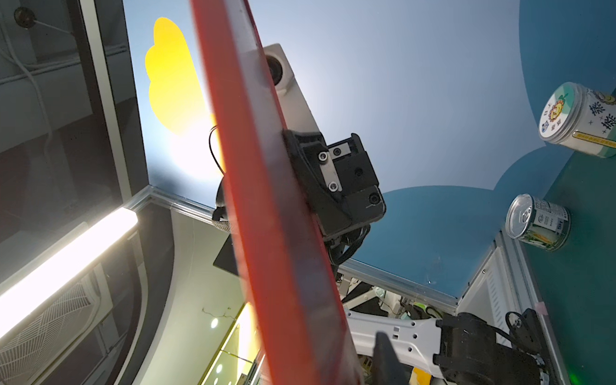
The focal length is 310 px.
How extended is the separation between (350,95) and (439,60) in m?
0.18

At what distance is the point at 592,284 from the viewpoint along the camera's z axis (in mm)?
370

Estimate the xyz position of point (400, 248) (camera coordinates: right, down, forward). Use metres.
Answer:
(0.238, 0.129, 0.769)

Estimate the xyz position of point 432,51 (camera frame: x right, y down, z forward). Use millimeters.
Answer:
(224, -235, 527)

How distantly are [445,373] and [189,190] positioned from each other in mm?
816

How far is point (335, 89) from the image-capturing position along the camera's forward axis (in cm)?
63.5

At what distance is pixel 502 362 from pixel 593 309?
0.13 meters

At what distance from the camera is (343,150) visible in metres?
0.21

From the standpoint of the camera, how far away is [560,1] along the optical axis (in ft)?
1.38

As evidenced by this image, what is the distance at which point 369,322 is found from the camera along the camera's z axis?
1.540 ft

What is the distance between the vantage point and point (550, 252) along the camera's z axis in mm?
472

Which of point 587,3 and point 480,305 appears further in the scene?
point 480,305

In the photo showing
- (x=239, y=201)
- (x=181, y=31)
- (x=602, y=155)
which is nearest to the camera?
(x=239, y=201)

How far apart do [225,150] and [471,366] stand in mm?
467

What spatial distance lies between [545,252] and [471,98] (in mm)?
278

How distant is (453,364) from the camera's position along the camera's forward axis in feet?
1.32

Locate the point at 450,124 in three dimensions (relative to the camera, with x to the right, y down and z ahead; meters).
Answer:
(0.279, -0.124, 0.574)

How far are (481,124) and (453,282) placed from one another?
391 mm

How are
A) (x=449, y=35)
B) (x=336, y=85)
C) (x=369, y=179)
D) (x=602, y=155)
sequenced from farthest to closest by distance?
(x=336, y=85) > (x=449, y=35) > (x=602, y=155) > (x=369, y=179)

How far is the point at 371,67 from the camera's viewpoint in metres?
0.58

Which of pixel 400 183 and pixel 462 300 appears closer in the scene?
pixel 400 183

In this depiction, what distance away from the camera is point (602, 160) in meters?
0.41

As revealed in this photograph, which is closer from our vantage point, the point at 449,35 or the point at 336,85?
the point at 449,35
